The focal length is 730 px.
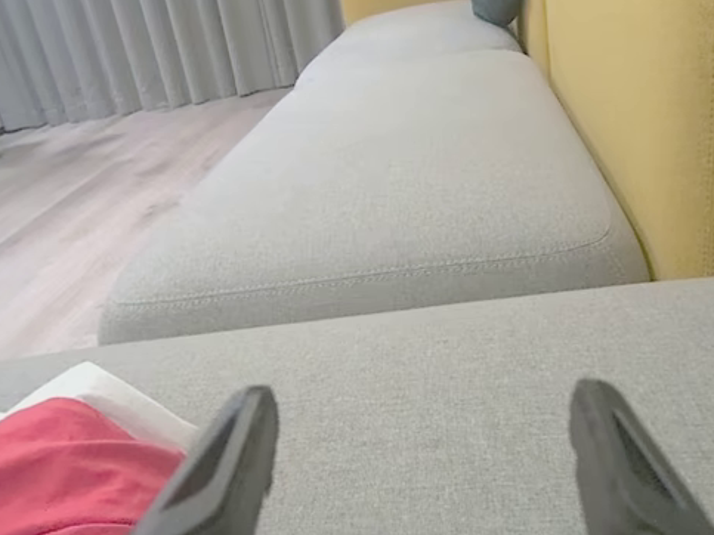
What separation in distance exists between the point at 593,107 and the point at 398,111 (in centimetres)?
30.6

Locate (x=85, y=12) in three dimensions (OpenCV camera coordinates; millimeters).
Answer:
(-1361, -1274, 3932)

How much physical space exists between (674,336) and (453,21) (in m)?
1.886

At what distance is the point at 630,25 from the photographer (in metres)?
0.727

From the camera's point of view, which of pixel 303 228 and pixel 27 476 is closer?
pixel 27 476

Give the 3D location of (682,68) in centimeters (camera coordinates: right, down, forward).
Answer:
(26.1, -15.9, 58.4)

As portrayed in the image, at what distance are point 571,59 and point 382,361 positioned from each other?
2.903 feet

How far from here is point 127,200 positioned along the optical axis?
246.2 centimetres

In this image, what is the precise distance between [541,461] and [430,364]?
0.387 ft

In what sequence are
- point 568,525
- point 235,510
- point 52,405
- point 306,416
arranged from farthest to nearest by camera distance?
point 306,416 → point 52,405 → point 568,525 → point 235,510

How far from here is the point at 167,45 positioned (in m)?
3.941

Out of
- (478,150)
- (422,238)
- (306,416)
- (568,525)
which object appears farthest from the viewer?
(478,150)

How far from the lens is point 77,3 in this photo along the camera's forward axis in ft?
12.851

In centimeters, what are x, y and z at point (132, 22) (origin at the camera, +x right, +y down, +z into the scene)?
(-112.5, -122.5, 392.5)

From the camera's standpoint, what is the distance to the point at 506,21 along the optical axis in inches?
76.10

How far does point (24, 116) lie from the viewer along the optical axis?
13.761 feet

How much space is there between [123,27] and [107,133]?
2.167 ft

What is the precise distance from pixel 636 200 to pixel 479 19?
4.957 ft

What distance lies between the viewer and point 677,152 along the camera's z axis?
1.999 ft

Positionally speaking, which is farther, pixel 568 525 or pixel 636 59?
pixel 636 59

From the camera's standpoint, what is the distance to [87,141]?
3561 mm

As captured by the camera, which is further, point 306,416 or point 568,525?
point 306,416

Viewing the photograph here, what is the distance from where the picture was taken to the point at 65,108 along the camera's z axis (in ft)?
13.591
